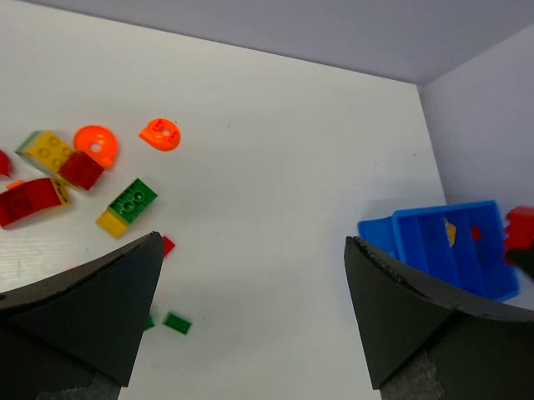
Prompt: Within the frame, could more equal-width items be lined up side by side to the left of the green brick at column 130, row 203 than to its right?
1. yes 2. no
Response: 2.

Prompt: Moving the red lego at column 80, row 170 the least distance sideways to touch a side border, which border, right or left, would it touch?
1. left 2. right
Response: 1.

